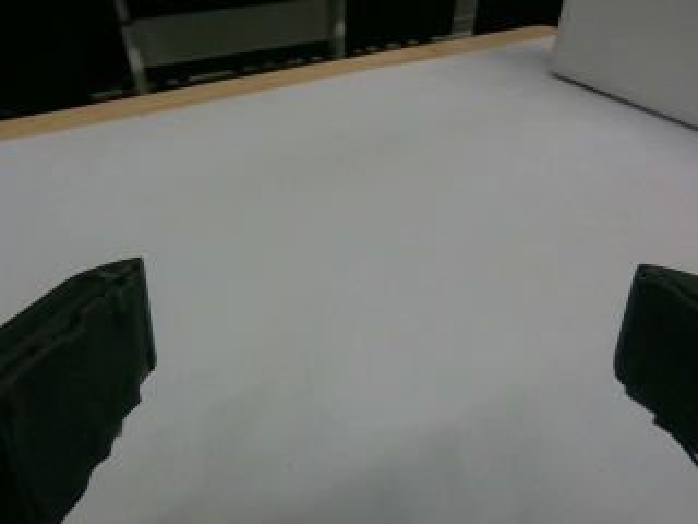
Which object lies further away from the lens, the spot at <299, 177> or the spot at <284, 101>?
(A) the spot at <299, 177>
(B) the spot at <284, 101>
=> (B)
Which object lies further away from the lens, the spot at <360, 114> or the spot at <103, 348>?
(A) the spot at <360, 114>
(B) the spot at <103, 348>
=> (A)
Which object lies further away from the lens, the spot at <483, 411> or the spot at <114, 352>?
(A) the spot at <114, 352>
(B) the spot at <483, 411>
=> (B)
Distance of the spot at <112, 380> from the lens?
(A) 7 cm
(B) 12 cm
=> (A)
